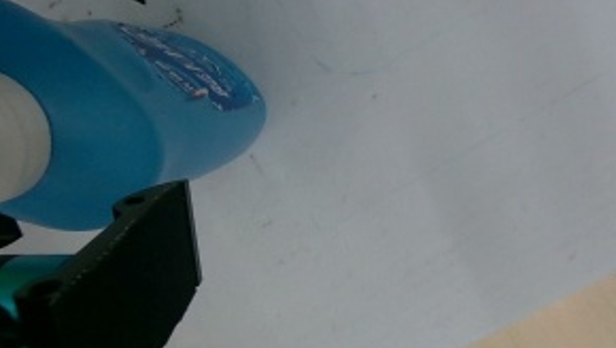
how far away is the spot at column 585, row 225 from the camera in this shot 0.286 m
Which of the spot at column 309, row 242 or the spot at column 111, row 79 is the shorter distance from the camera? the spot at column 111, row 79
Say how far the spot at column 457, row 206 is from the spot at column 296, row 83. 0.129 m
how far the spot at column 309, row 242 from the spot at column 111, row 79 0.195 m
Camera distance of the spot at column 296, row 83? 0.285 m
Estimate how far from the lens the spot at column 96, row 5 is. 0.287 m
